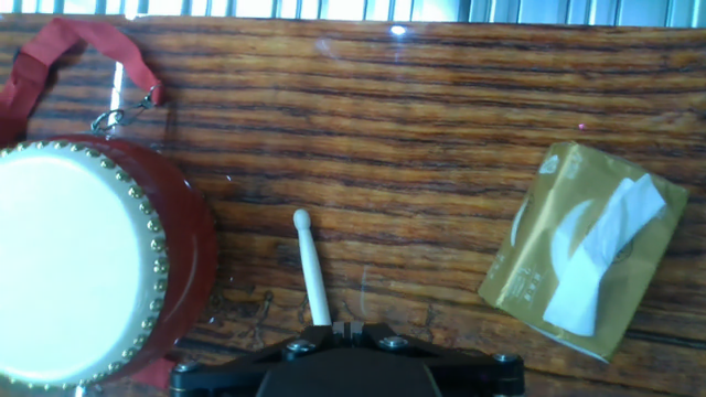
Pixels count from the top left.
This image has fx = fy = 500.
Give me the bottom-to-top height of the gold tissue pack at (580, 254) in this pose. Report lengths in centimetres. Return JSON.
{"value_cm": 7.2}

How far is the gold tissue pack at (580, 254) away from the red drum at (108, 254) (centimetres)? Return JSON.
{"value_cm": 31.2}

